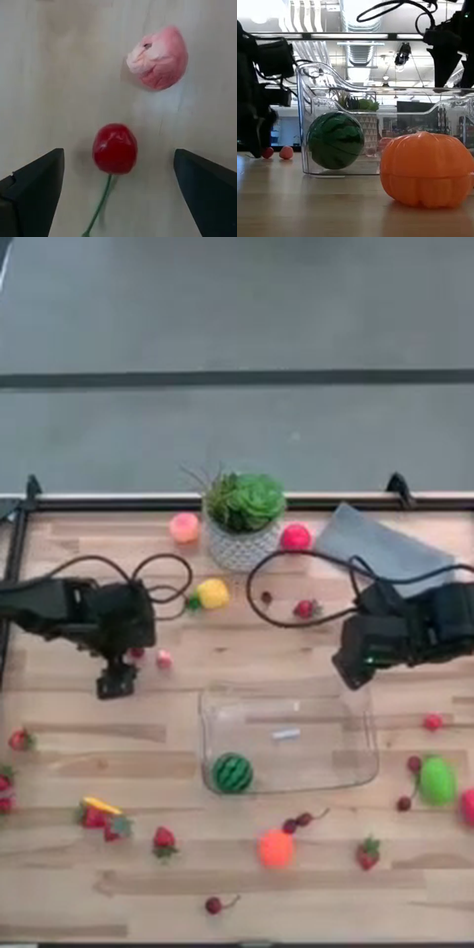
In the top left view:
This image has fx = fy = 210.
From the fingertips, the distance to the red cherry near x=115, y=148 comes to 0.6 inches.
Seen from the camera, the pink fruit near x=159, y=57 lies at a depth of 3.6 inches.
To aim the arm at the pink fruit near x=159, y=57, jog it 0.6 inches right and 2.0 inches up.
